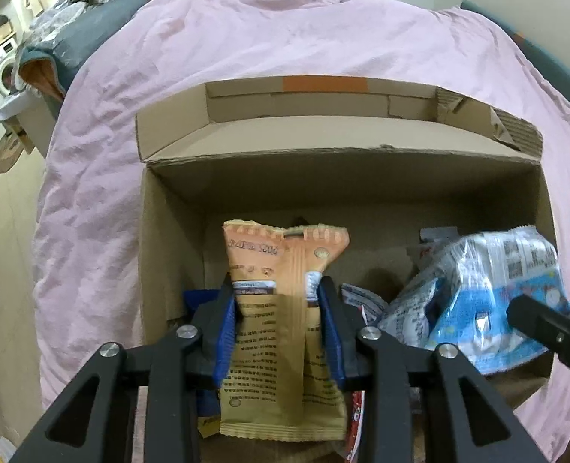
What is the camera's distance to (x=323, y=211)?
8.62 inches

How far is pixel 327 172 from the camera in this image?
0.477 feet

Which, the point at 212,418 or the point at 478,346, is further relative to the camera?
the point at 212,418

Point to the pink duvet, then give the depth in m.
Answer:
[233,47], 0.428 m

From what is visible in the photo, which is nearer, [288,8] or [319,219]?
[319,219]

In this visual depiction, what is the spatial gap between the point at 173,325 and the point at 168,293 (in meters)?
0.020

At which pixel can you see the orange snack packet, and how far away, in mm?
(282, 326), 98 mm

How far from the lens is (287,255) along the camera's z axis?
0.109 metres

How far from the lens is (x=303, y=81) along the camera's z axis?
25.7 cm

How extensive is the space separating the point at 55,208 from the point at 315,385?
312 millimetres

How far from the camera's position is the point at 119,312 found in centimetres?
20.9

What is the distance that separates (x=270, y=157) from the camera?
0.405 feet

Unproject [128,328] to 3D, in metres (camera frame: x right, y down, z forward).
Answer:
(-0.145, 0.093, 0.205)

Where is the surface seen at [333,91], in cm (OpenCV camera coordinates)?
(5.6, -15.6, 26.3)

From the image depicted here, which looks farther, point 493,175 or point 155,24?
point 155,24

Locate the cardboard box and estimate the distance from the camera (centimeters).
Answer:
(173,249), 14.7 centimeters

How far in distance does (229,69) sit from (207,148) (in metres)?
0.323

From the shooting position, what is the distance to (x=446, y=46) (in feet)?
1.750

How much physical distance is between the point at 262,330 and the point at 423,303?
0.311 feet

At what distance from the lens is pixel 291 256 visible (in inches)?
4.30
